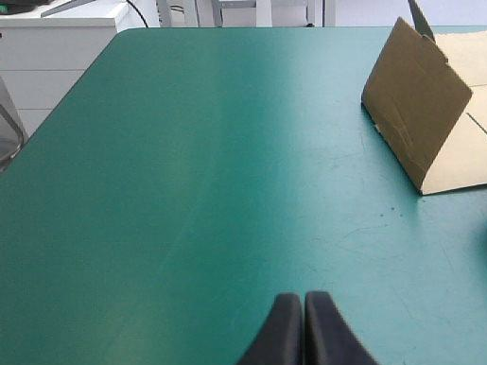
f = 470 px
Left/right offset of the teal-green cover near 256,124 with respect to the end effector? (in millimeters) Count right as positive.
-45
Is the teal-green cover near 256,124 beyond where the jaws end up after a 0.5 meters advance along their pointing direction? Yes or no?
No
